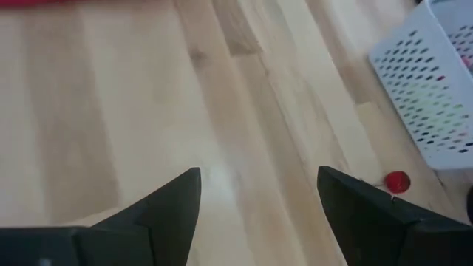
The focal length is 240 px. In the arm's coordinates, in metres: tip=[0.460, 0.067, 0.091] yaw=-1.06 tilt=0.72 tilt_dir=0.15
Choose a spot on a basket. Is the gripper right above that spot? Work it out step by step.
Basket: at (436, 89)
Spot straight below the gripper: (213, 191)
Error right in the picture ≈ 0.229 m
Error up in the picture ≈ 0.110 m
Picture right, in the arm's axes = (cos(yaw), sin(yaw)) = (cos(-1.06), sin(-1.06)) = (0.489, -0.872)
Picture up, in the arm's axes = (-sin(yaw), cos(yaw)) = (0.872, 0.489)
Move = error right * picture right + error up * picture up = 0.229 * (0.489, -0.872) + 0.110 * (0.872, 0.489) = (0.208, -0.146) m
Goal = tip + move = (0.460, 0.067) + (0.208, -0.146) = (0.668, -0.079) m
Distance to move = sqrt(0.208^2 + (-0.146)^2) = 0.254 m
Lined up (within 0.02 m)? 0.254 >= 0.02, so no
